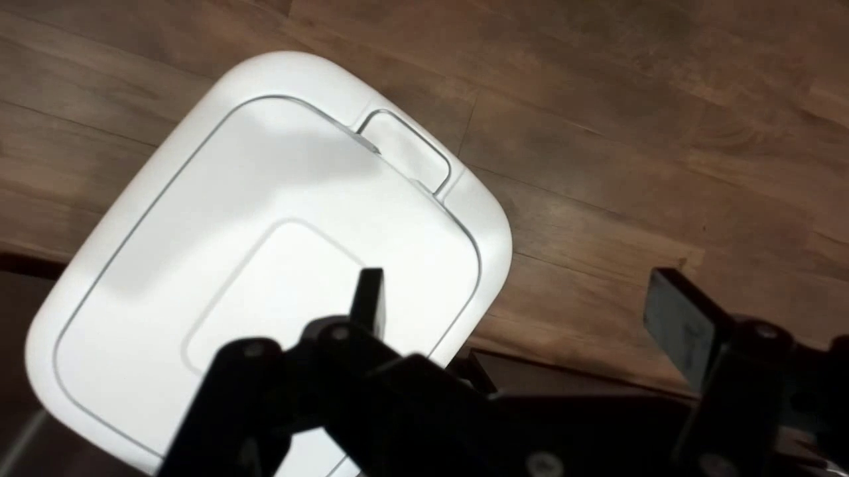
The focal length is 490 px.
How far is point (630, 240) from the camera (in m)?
1.13
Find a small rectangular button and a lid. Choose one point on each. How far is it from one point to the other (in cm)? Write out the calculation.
Small rectangular button: pixel (408, 154), depth ≈ 42.7 cm
Lid: pixel (318, 185), depth ≈ 41.1 cm
Difference across the image ≈ 8.1 cm
Depth difference = 42.7 - 41.1 = 1.6 cm
Straight-line distance = √(difference across the image² + depth difference²) = √(8.1² + 1.6²) = 8.3 cm
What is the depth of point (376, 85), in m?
0.97
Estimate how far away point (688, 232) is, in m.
1.15
